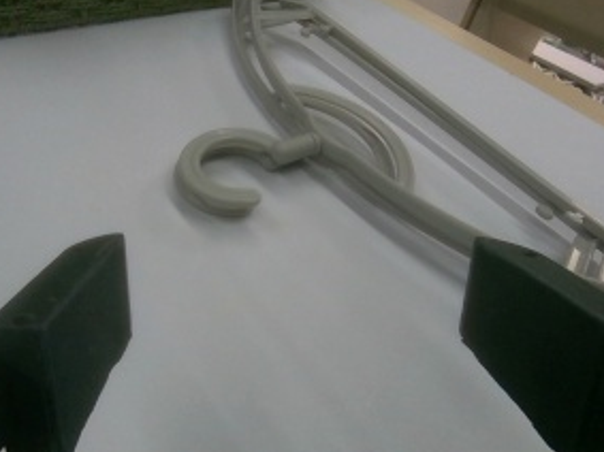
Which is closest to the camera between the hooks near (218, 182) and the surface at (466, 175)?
the hooks near (218, 182)

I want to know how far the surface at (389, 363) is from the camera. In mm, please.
~206 mm

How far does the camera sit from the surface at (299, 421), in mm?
~179 mm

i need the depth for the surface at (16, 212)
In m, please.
~0.220 m

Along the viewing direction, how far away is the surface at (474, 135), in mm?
~324 mm

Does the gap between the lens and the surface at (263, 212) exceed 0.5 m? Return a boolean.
false

